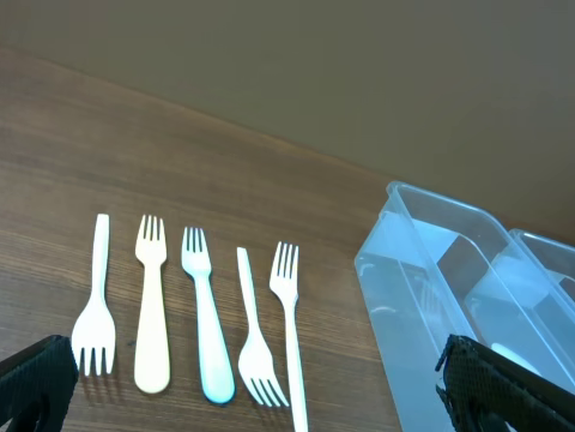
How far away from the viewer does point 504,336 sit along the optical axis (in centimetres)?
37.6

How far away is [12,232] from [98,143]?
16.2cm

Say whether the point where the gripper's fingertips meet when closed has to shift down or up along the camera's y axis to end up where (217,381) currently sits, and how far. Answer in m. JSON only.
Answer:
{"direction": "down", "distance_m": 0.076}

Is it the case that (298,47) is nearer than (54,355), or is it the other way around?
(54,355)

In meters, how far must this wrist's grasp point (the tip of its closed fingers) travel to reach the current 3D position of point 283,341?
0.224

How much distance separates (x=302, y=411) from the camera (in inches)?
10.49

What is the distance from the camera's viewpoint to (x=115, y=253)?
30.9cm

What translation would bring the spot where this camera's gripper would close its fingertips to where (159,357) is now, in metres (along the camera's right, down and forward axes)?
(-0.078, 0.060, 0.158)

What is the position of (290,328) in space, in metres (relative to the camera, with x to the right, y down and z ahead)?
(0.002, 0.092, 0.321)

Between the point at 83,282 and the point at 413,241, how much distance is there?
258mm

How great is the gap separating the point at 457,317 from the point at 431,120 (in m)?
0.428

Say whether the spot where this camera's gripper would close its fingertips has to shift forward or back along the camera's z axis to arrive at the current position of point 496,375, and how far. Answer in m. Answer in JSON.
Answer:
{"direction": "back", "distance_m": 0.018}

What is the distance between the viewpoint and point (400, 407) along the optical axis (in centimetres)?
29.9

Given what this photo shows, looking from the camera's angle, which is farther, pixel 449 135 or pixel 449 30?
pixel 449 135

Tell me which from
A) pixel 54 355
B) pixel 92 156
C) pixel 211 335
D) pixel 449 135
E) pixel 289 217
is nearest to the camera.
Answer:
pixel 54 355

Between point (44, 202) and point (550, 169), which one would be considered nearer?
point (44, 202)

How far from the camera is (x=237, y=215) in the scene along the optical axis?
1.367 ft

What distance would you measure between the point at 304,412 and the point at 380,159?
0.465 m

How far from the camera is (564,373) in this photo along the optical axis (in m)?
0.311

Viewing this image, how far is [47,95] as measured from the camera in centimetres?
45.2

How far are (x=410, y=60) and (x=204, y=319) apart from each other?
0.459 metres

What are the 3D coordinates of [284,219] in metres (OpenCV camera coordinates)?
(-0.004, 0.003, 0.445)

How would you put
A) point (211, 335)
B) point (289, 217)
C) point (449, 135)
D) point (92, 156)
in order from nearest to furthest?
1. point (211, 335)
2. point (92, 156)
3. point (289, 217)
4. point (449, 135)

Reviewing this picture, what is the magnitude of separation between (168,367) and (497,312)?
0.317 m

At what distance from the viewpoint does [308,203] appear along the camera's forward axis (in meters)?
0.492

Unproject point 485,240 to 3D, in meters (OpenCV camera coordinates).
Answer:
(0.206, 0.026, 0.418)

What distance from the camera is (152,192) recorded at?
1.274 feet
